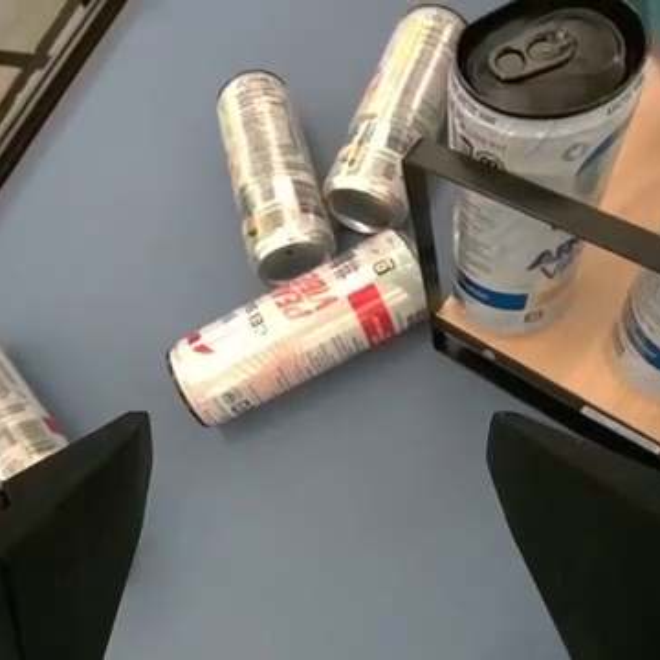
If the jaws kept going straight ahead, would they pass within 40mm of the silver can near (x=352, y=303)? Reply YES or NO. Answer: NO
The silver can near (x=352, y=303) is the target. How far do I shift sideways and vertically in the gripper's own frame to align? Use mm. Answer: right: 37mm, then down: 42mm
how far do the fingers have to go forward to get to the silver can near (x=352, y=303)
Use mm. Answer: 220mm
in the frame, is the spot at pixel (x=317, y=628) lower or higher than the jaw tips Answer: lower
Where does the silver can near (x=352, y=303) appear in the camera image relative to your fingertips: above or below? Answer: above
